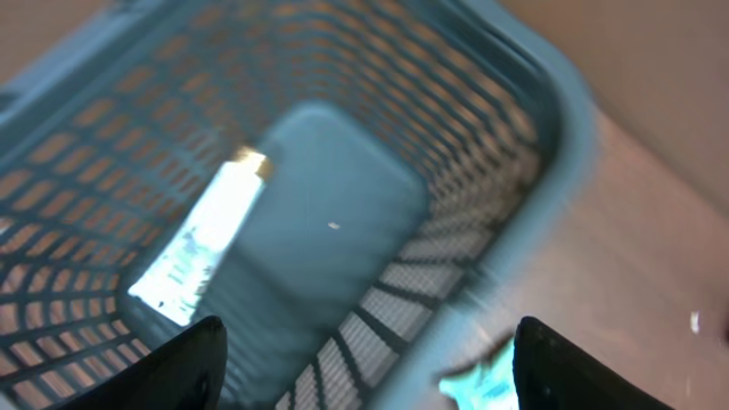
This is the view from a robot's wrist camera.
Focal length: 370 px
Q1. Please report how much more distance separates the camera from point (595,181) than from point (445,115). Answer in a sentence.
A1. The depth offset of point (595,181) relative to point (445,115) is 0.183 m.

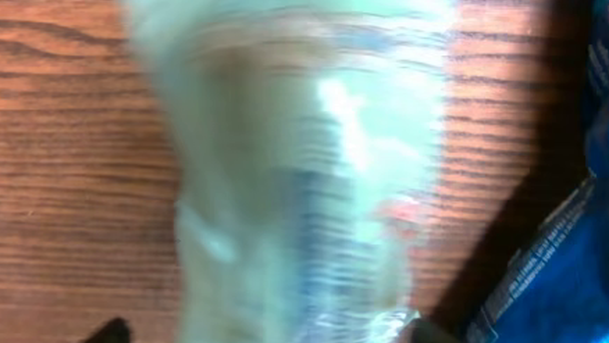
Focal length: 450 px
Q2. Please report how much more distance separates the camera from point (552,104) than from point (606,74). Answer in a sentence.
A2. The depth offset of point (552,104) relative to point (606,74) is 0.024 m.

